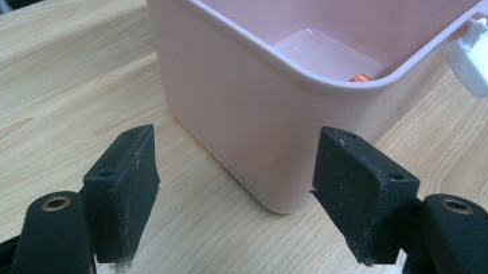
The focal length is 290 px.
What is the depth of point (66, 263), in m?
0.05
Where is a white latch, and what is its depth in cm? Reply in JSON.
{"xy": [469, 50], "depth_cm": 13.6}
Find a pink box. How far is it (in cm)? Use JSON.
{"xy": [315, 44], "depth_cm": 32.4}
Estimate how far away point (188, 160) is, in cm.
23.3
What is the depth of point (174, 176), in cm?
22.5
